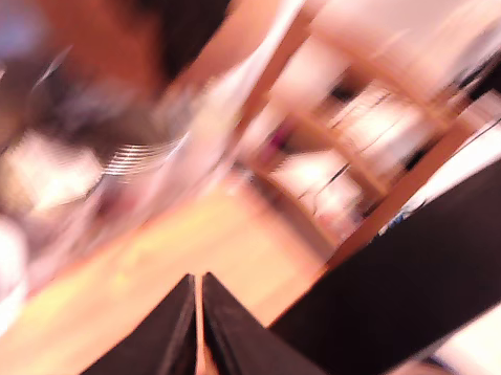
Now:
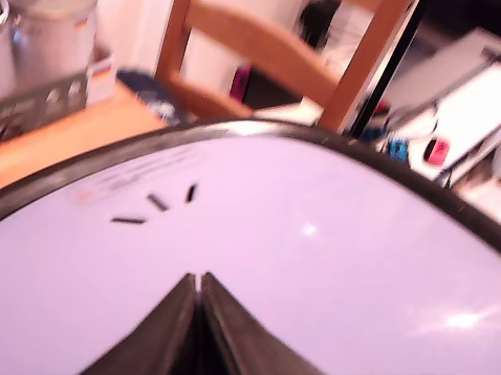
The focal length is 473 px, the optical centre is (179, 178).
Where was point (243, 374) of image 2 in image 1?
on the gripper
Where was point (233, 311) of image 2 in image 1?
on the gripper
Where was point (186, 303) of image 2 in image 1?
on the gripper
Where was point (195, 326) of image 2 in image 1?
on the gripper
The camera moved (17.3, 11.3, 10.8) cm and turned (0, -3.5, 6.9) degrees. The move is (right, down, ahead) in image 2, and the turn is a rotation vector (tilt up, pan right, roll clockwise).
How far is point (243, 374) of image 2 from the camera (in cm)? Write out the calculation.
Match in image 1: it moves with the camera, so can't triangulate
Depth ≈ 8.0 cm
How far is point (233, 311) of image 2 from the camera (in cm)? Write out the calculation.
Match in image 1: it moves with the camera, so can't triangulate
Depth ≈ 10.5 cm
